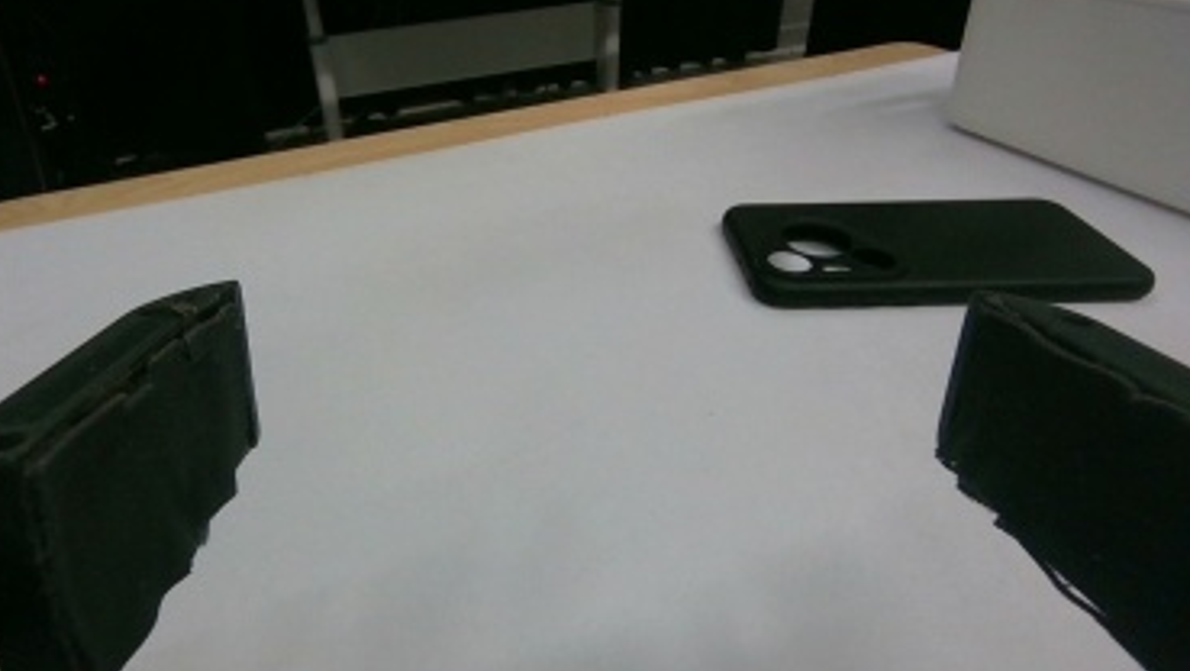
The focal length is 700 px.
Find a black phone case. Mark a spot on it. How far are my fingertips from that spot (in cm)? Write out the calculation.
Where the fingertips would meet: pixel (592, 334), depth ~ 11.4 cm
Black phone case: pixel (875, 253), depth ~ 30.2 cm
Ahead = object depth - fingertip depth = 30.2 - 11.4 = 18.8 cm
Right of the fingertips ~ 13.9 cm
Down from the fingertips ~ -2.3 cm
Distance = sqrt(ahead**2 + right**2 + down**2) = sqrt(18.8**2 + 13.9**2 + (-2.3)**2) = 23.5 cm
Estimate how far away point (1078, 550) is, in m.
0.071
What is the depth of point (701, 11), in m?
2.504
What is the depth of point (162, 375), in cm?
7.2
